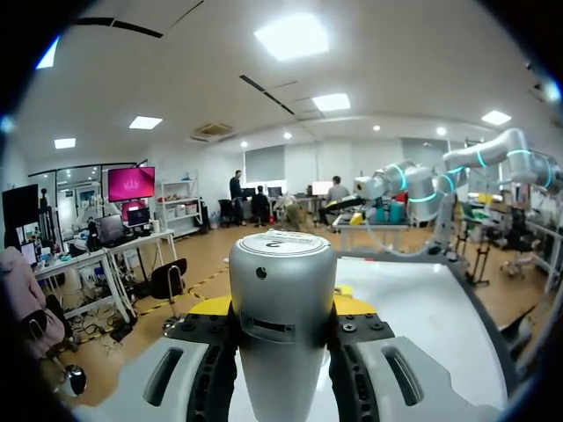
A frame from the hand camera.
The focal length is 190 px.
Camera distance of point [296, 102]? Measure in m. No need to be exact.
2.87 m

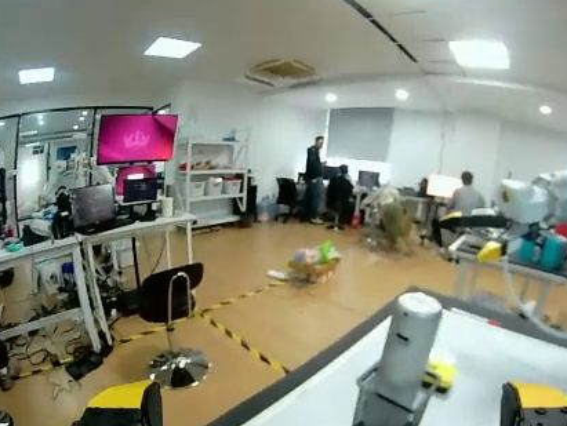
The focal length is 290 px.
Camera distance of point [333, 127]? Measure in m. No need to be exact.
5.81 m

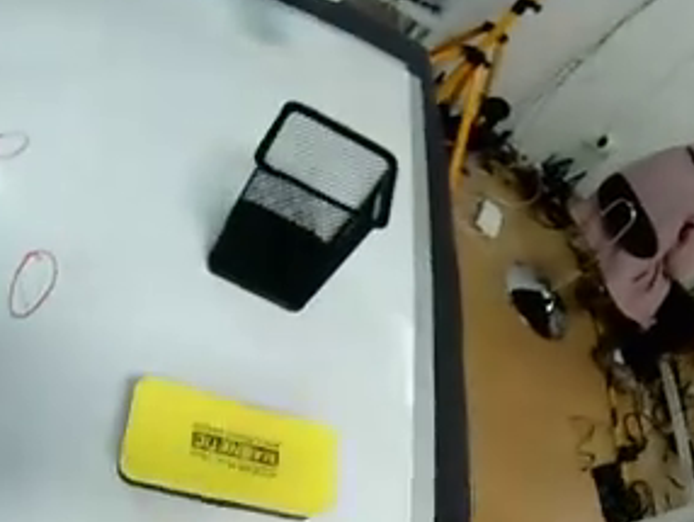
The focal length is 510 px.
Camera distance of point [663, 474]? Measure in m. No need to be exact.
1.85 m

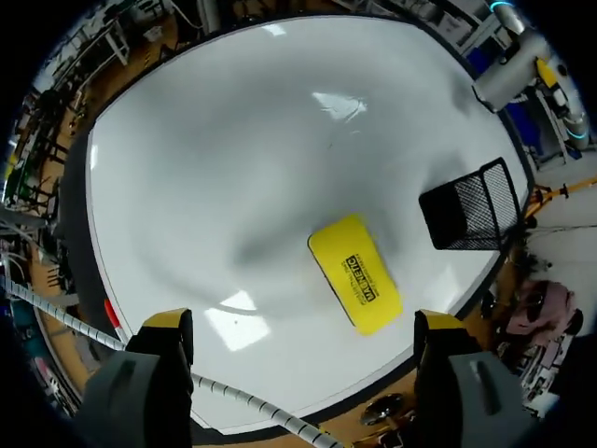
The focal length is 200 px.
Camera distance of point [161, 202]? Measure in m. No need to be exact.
0.17 m

